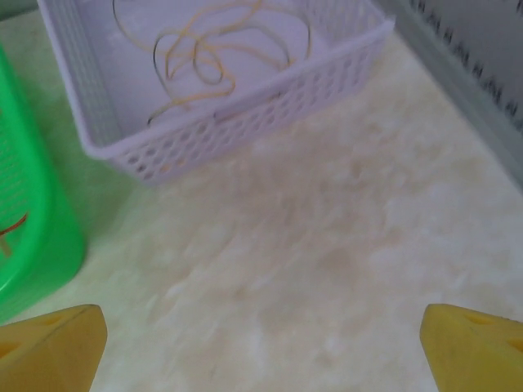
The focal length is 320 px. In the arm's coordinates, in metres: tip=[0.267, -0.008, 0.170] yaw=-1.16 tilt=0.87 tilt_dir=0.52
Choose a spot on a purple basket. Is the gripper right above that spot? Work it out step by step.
Purple basket: pixel (270, 106)
Where the gripper would land: (289, 332)
Error right in the picture ≈ -0.006 m
Error up in the picture ≈ 0.171 m
Picture right, in the arm's axes = (cos(yaw), sin(yaw)) = (cos(-1.16), sin(-1.16)) = (0.399, -0.917)
Picture up, in the arm's axes = (-sin(yaw), cos(yaw)) = (0.917, 0.399)
Move = error right × picture right + error up × picture up = -0.006 × (0.399, -0.917) + 0.171 × (0.917, 0.399) = (0.154, 0.074) m
Target = tip + move = (0.267, -0.008) + (0.154, 0.074) = (0.421, 0.066) m
Length of the move = √(0.154² + 0.074²) = 0.171 m
Lined up (within 0.02 m)? 0.171 ≥ 0.02, so no
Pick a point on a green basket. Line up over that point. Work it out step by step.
Green basket: pixel (33, 237)
Where the gripper would land: (289, 332)
Error right in the picture ≈ -0.141 m
Error up in the picture ≈ 0.049 m
Picture right, in the arm's axes = (cos(yaw), sin(yaw)) = (cos(-1.16), sin(-1.16)) = (0.399, -0.917)
Picture up, in the arm's axes = (-sin(yaw), cos(yaw)) = (0.917, 0.399)
Move = error right × picture right + error up × picture up = -0.141 × (0.399, -0.917) + 0.049 × (0.917, 0.399) = (-0.011, 0.149) m
Target = tip + move = (0.267, -0.008) + (-0.011, 0.149) = (0.256, 0.141) m
Length of the move = √((-0.011)² + 0.149²) = 0.149 m
Already lined up (within 0.02 m)? 0.149 ≥ 0.02, so no
